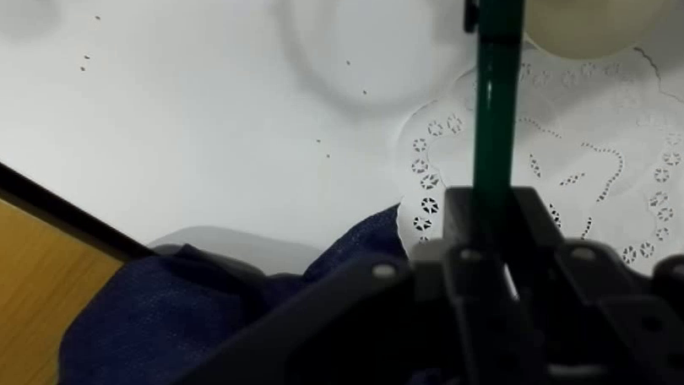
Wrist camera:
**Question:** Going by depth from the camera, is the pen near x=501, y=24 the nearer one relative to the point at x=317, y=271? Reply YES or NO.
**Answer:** YES

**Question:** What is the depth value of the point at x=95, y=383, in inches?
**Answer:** The point at x=95, y=383 lies at roughly 20.2 in from the camera.

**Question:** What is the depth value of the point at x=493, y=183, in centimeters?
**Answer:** The distance from the camera to the point at x=493, y=183 is 15.8 cm.

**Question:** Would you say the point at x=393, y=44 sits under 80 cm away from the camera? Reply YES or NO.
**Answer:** YES

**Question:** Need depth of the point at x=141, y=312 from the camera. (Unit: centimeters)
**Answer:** The z-distance from the camera to the point at x=141, y=312 is 50.9 cm.

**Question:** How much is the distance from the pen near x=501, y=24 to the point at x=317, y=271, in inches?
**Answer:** The distance separating the pen near x=501, y=24 and the point at x=317, y=271 is roughly 17.2 in.

